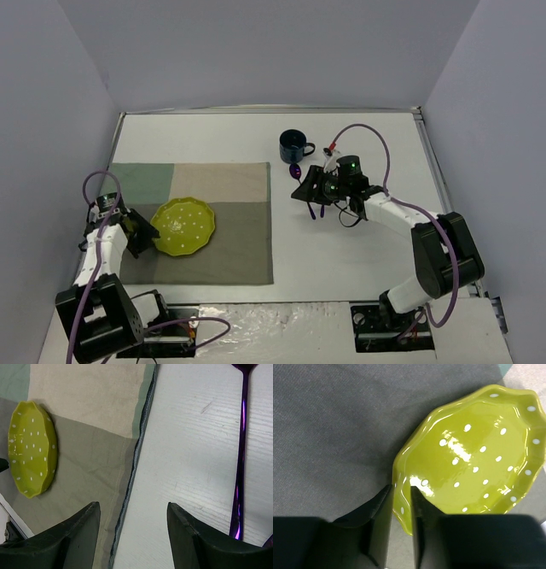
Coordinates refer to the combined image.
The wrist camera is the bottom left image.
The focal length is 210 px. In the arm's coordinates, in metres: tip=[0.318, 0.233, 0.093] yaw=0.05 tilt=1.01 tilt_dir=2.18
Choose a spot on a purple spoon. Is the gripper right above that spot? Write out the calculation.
Purple spoon: pixel (242, 430)
Going straight down, the gripper lands at: (189, 492)
Offset right in the image ≈ 0.050 m
Offset up in the image ≈ 0.059 m
Image right, in the arm's axes = (cos(yaw), sin(yaw)) = (cos(0.05), sin(0.05)) = (0.999, 0.050)
Image up, in the arm's axes = (-sin(yaw), cos(yaw)) = (-0.050, 0.999)
Move = offset right * image right + offset up * image up = 0.050 * (0.999, 0.050) + 0.059 * (-0.050, 0.999) = (0.047, 0.061) m
Goal = tip + move = (0.318, 0.233) + (0.047, 0.061) = (0.365, 0.294) m
Distance to move = sqrt(0.047^2 + 0.061^2) = 0.077 m
Lined up (within 0.02 m)? 0.077 >= 0.02, so no
